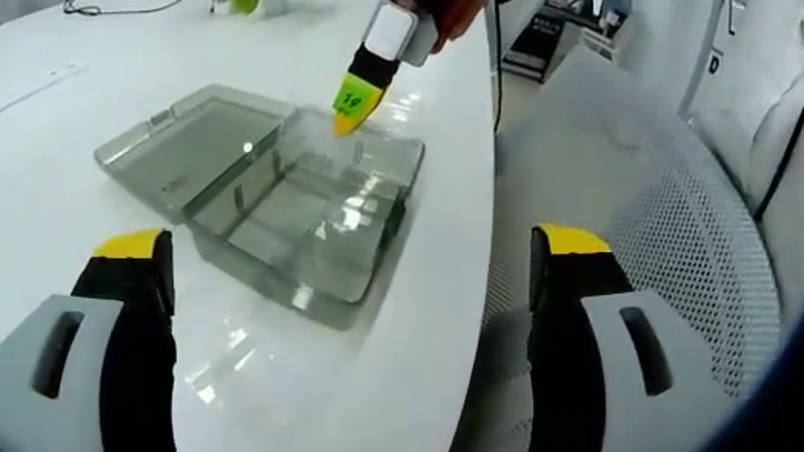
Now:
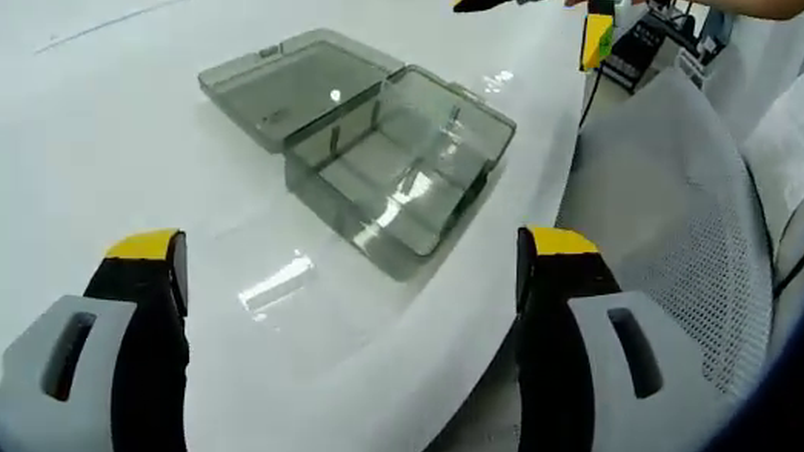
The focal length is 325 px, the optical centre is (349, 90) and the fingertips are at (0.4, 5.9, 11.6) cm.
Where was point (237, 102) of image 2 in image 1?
[135, 176]
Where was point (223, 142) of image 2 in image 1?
[130, 219]
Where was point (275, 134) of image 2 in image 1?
[175, 205]
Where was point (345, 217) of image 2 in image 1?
[265, 278]
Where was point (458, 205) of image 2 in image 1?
[382, 240]
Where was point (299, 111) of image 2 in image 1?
[195, 176]
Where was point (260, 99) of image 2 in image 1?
[157, 169]
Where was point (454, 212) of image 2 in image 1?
[379, 249]
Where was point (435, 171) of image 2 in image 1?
[351, 210]
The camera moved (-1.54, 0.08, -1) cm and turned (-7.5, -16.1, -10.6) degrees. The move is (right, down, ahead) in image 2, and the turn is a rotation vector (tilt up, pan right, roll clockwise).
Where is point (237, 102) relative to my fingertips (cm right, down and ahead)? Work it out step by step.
Match in image 1: (135, 176)
Lens distortion: too large to triangulate
Depth by eye ≈ 25.3 cm
Right of the camera ≈ -9.1 cm
Down from the camera ≈ 0.9 cm
From the fingertips = (right, down, depth) - fingertips = (-9.1, 0.9, 25.3) - (0.4, 5.9, 11.6) = (-9.5, -5.0, 13.7) cm
Between the fingers? no
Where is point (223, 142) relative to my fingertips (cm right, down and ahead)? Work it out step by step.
Match in image 1: (130, 219)
Lens distortion: too large to triangulate
Depth by eye ≈ 25.1 cm
Right of the camera ≈ -10.3 cm
Down from the camera ≈ 4.2 cm
From the fingertips = (right, down, depth) - fingertips = (-10.3, 4.2, 25.1) - (0.4, 5.9, 11.6) = (-10.7, -1.7, 13.5) cm
Between the fingers? no
